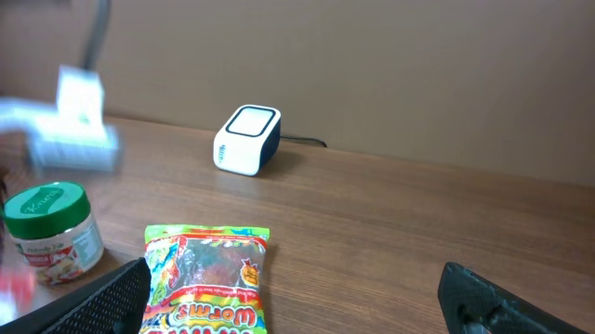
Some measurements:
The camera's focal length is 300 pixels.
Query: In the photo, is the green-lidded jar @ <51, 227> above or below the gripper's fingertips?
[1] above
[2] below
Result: [1]
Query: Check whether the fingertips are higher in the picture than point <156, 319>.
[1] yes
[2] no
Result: [1]
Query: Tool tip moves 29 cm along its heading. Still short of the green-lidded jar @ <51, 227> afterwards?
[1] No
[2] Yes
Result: [1]
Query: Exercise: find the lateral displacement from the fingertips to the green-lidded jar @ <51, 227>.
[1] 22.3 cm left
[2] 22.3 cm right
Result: [1]
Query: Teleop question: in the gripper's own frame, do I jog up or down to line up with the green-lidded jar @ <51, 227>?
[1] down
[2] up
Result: [1]
